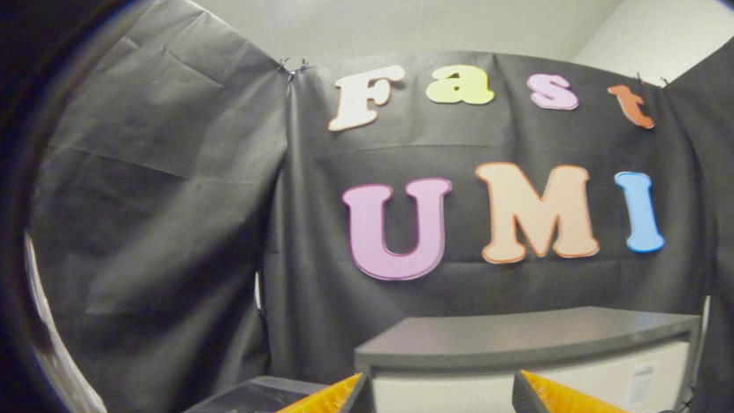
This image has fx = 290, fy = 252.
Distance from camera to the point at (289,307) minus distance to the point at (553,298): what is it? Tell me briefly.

Looks like 14.2 centimeters.

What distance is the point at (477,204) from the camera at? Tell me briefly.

It's 47.8 centimeters away.

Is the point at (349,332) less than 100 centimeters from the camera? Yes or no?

yes

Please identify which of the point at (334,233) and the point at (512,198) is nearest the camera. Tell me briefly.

The point at (512,198) is closer.

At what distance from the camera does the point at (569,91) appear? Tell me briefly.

I'd estimate 49.9 centimeters.

